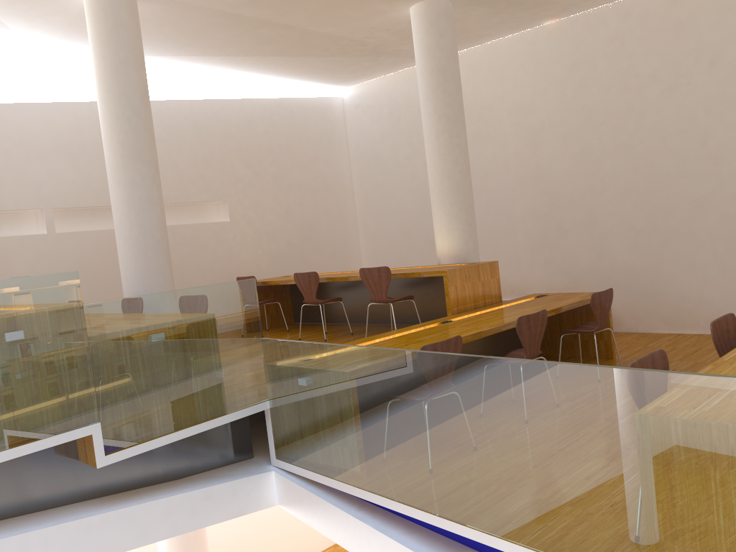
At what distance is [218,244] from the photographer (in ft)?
26.2

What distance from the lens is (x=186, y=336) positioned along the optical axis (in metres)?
3.59

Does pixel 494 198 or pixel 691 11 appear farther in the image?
pixel 494 198

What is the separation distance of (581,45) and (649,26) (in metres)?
0.72

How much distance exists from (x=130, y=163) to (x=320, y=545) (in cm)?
607

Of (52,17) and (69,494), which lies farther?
(52,17)

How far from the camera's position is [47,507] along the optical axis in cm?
322

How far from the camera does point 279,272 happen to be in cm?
864

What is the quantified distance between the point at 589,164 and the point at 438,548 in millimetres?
5116

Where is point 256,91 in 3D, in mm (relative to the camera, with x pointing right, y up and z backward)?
(-1514, 2498, -8636)

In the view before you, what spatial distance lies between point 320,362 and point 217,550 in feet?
17.7

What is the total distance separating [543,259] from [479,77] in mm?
2369

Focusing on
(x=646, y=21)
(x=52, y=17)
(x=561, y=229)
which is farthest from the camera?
(x=561, y=229)

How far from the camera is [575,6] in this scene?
21.8 ft

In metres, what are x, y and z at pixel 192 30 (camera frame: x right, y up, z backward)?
(-1.77, 2.47, -6.42)

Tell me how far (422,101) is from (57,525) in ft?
15.9

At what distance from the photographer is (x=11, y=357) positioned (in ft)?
9.54

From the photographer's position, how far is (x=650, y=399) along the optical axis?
208cm

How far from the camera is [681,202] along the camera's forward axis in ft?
20.8

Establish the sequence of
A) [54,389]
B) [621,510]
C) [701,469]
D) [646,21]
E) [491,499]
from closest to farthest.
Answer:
[701,469], [621,510], [491,499], [54,389], [646,21]

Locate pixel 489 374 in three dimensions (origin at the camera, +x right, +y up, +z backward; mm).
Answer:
(496, -400, -2597)

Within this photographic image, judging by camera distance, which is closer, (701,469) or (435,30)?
(701,469)

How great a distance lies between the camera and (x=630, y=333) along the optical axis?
6.79 m
